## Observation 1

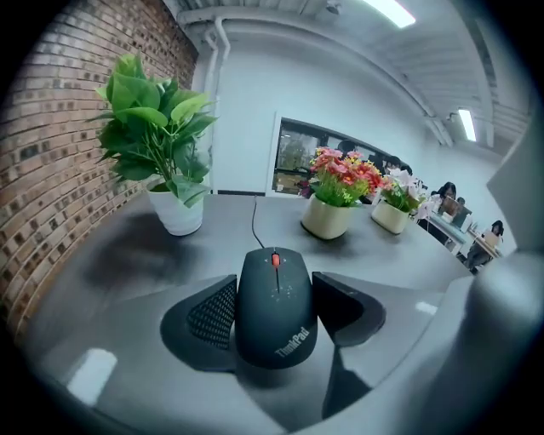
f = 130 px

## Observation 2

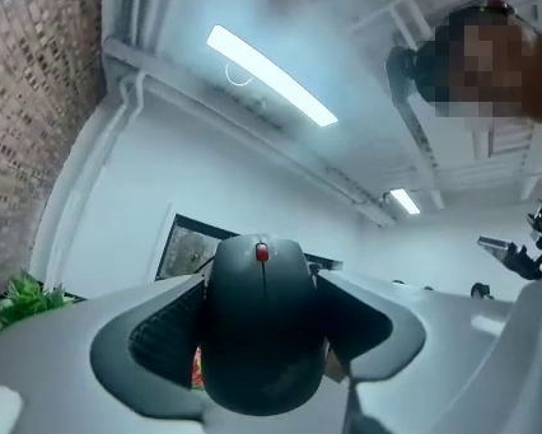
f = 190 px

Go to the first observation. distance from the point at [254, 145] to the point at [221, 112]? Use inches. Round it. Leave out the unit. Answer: 26
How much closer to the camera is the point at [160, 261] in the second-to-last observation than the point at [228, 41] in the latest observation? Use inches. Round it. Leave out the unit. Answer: 28
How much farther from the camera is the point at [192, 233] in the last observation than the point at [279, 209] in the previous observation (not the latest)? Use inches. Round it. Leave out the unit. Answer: 76
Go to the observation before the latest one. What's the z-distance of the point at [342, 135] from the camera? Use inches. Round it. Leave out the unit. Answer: 73
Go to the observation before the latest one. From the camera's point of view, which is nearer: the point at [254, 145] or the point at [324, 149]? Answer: point at [324, 149]
